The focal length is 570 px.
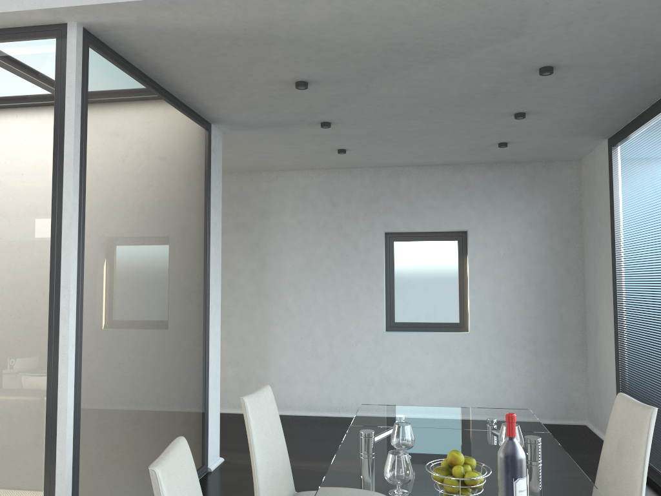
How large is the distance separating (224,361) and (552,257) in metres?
3.72

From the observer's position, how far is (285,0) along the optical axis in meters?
2.57

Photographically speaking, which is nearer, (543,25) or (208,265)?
(543,25)

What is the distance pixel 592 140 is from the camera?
512 cm

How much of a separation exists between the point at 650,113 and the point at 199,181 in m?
3.32

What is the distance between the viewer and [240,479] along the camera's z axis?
13.8ft

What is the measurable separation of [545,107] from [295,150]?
91.0 inches

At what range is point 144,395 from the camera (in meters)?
3.41

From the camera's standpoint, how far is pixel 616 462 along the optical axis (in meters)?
2.28

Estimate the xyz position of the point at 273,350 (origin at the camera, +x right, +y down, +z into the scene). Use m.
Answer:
(-0.63, 1.13, 6.35)

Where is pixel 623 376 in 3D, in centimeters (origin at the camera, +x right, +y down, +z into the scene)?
(245, 107, 478)

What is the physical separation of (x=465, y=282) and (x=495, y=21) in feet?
12.6

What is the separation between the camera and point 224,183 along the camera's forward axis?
6.55 metres

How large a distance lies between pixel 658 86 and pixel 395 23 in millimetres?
2031

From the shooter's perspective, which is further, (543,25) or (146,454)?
(146,454)

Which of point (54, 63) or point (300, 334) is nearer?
point (54, 63)

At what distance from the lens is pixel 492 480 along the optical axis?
202cm

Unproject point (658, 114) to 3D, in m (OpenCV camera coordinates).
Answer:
(2.29, -0.93, 3.99)

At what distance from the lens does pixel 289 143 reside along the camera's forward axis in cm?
517

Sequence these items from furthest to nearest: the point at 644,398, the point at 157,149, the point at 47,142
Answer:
the point at 644,398, the point at 157,149, the point at 47,142

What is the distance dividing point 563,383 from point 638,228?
210 centimetres

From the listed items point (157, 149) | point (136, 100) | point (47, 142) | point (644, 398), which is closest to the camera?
point (47, 142)

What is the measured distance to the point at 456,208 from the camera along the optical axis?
20.1 feet
